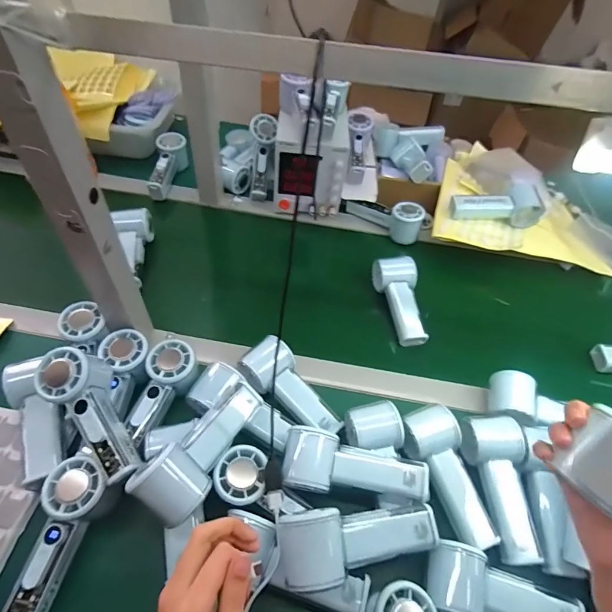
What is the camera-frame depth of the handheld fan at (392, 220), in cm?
72.1
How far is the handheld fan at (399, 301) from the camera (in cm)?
60.9
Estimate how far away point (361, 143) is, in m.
0.722
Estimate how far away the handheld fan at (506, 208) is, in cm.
68.8
